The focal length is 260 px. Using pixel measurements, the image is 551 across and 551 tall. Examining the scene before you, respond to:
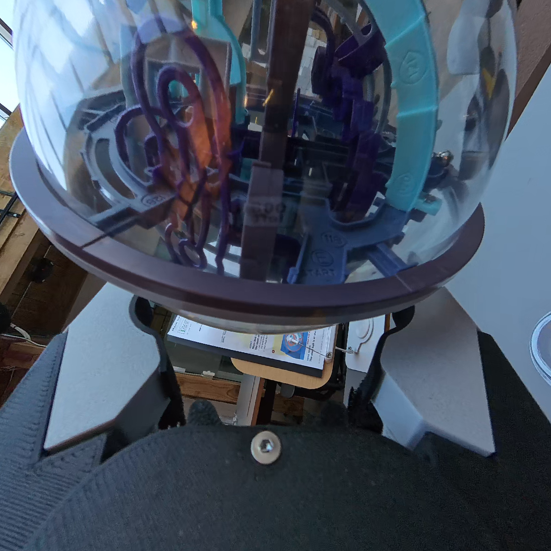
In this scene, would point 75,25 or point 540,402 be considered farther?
point 540,402

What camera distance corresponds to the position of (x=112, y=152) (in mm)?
70

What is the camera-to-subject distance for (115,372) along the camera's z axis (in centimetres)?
6.9

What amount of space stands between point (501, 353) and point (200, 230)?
0.300 feet

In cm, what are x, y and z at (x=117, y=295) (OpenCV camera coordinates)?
(-5.9, 0.7, 9.6)

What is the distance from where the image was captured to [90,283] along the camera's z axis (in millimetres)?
3833

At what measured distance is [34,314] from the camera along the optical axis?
3.362 meters

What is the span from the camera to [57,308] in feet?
11.808

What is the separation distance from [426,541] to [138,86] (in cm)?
10.9

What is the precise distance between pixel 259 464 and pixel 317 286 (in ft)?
0.133

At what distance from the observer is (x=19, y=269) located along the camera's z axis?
2.583 meters

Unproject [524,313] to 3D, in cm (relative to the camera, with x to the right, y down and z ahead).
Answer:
(33.4, 5.0, 34.9)

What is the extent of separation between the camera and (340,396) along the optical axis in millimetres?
1734

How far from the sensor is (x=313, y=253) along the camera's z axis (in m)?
0.074

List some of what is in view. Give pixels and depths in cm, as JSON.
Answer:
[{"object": "maze ball", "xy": [233, 127], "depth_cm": 6.7}, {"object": "clipboard", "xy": [266, 343], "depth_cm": 59.8}]

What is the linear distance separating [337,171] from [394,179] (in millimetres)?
17

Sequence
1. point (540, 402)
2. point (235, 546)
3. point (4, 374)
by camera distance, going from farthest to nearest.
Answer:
point (4, 374), point (540, 402), point (235, 546)

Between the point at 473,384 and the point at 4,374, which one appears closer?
the point at 473,384
